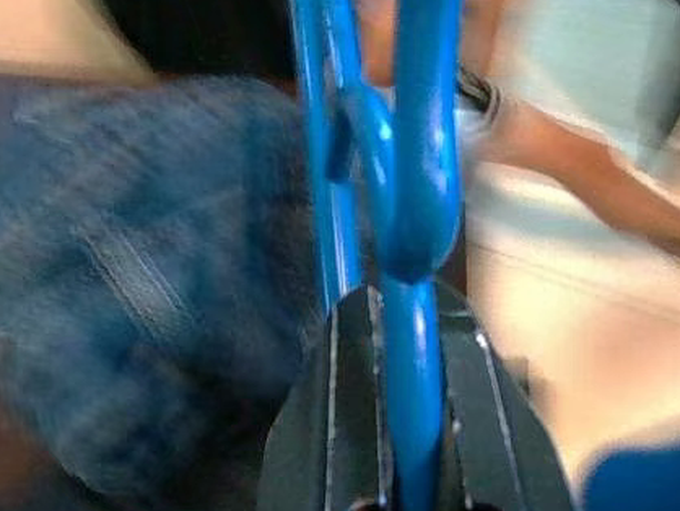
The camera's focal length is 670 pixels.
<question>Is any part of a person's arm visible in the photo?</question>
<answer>Yes, on the right side.</answer>
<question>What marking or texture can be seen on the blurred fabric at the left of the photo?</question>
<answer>The fabric has a mottled, faded blue texture with pale parallel lines resembling stitching.</answer>
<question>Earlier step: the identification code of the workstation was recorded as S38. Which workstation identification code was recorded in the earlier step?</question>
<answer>S38</answer>
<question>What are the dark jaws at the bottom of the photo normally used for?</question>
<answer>Gripping and holding objects.</answer>
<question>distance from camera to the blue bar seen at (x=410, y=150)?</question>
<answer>2.7 inches</answer>
